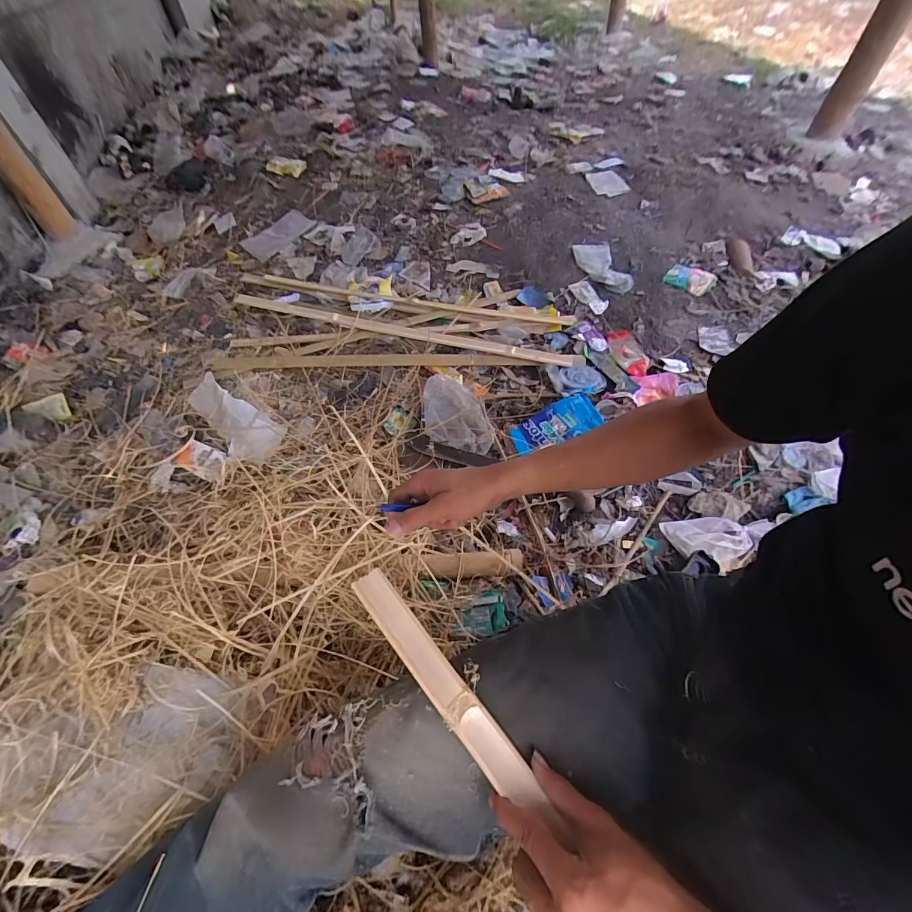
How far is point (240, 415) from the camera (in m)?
0.877
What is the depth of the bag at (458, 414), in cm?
89.1
